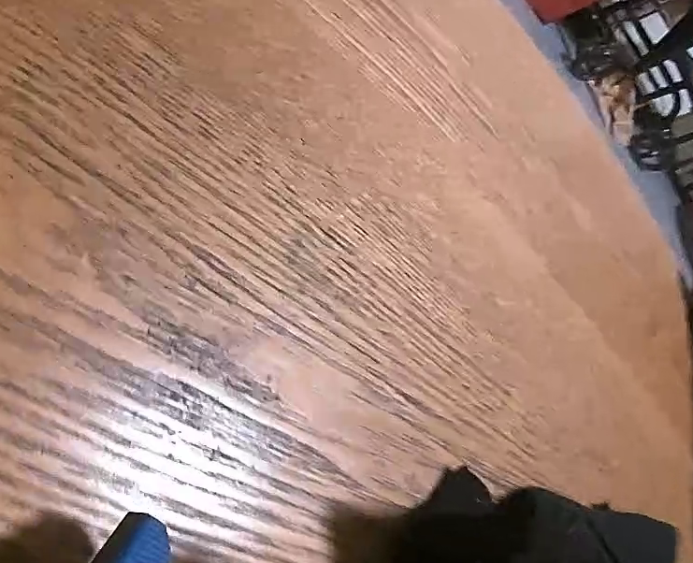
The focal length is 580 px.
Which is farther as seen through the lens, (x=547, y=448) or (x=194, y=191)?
(x=547, y=448)

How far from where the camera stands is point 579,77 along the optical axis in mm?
2009

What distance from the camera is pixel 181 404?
0.16 metres

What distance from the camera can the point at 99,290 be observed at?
0.512 feet

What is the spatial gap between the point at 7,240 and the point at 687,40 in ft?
7.09

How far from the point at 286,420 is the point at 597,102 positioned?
2285 millimetres

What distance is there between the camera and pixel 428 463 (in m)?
0.23

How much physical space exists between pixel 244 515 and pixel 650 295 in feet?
1.50

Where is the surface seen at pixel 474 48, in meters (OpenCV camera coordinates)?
(0.087, -0.166, 0.374)

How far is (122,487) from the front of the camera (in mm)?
143

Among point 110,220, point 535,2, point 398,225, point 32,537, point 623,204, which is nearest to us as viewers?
point 32,537

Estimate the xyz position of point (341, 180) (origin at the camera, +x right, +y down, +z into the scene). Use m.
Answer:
(-0.002, -0.043, 0.240)

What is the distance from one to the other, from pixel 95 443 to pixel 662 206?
2.69 meters

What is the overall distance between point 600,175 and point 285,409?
1.343 feet

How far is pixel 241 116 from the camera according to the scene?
0.21 metres

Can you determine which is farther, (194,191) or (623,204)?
(623,204)

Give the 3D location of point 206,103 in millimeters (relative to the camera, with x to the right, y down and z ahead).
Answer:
(-52, -67, 202)

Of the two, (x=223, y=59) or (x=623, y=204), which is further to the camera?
(x=623, y=204)

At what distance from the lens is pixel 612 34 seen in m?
1.88

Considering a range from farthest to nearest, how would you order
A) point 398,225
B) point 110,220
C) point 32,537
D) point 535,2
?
point 535,2 > point 398,225 > point 110,220 > point 32,537

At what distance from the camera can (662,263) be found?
0.55 meters

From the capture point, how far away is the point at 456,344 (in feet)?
0.86

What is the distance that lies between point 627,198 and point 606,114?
185.7 centimetres
